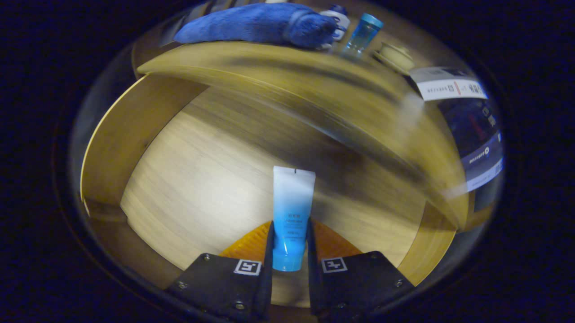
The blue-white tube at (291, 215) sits 12.3 centimeters from the camera.
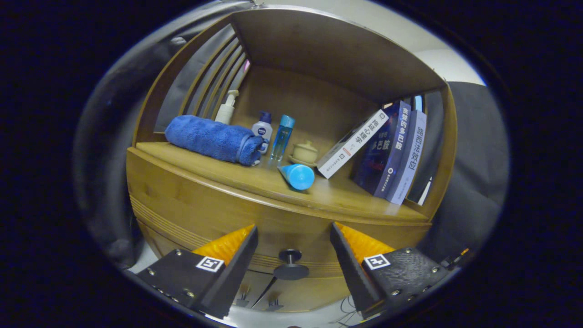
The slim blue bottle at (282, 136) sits 39.2 centimeters from the camera.
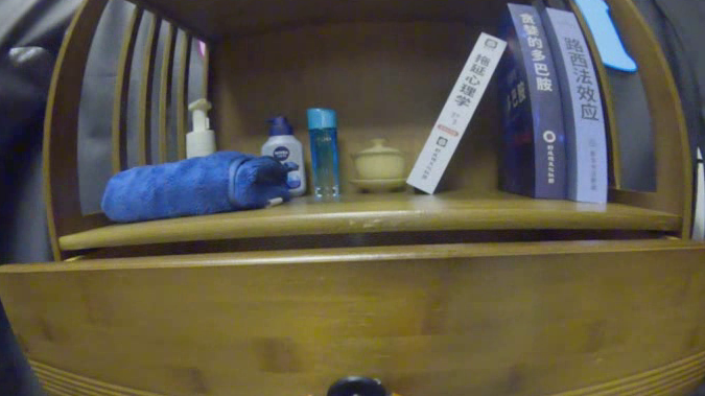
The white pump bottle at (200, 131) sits 46.3 centimeters from the camera.
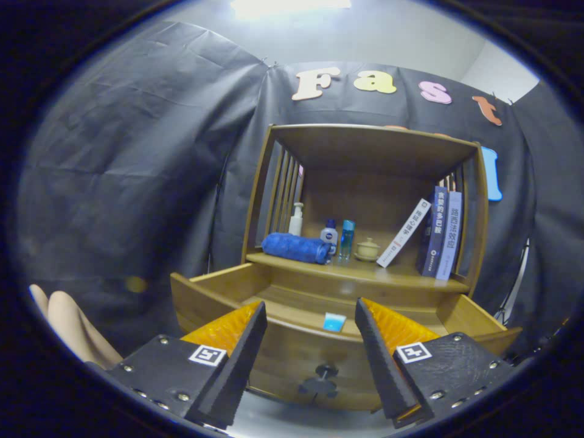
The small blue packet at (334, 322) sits 33.3 centimeters from the camera.
